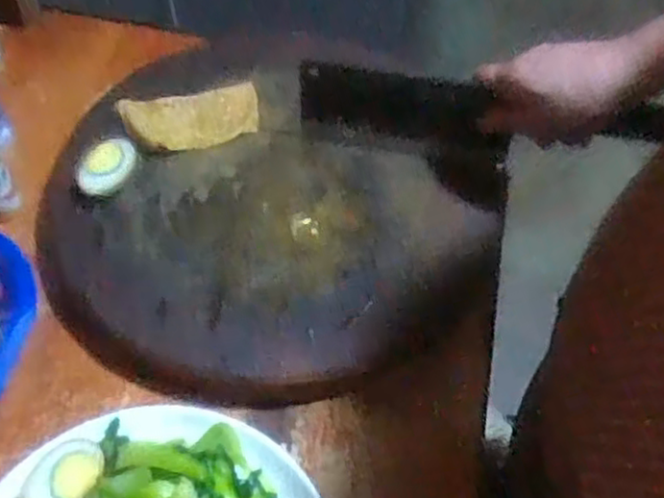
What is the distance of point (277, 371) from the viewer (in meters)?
0.522

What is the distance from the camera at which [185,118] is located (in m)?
0.624

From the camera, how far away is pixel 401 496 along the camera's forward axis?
518 millimetres

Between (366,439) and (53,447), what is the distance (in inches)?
8.57

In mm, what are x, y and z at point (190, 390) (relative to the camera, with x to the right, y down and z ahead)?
(-103, 103, 526)

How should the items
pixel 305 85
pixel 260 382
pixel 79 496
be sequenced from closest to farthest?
pixel 79 496 → pixel 260 382 → pixel 305 85

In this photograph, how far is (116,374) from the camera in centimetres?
54.6

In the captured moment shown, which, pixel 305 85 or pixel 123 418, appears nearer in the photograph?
pixel 123 418

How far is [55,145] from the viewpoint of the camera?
0.693m

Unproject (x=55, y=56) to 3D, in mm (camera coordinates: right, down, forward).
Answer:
(-292, -203, 756)

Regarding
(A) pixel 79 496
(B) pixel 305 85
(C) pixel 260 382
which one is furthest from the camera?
(B) pixel 305 85

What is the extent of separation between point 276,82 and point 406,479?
1.205ft

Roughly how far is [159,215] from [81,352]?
0.122 metres

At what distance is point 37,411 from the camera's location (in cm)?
53.3

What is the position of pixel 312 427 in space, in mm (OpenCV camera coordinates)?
(-14, 132, 532)

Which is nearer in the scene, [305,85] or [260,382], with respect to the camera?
[260,382]

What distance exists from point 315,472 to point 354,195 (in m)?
0.223

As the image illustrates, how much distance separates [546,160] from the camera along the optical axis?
0.586 meters

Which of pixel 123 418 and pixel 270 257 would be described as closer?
pixel 123 418

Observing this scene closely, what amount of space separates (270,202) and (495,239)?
18.9cm

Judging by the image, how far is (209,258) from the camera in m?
0.565

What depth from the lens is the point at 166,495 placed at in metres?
0.450

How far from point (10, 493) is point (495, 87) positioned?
442mm
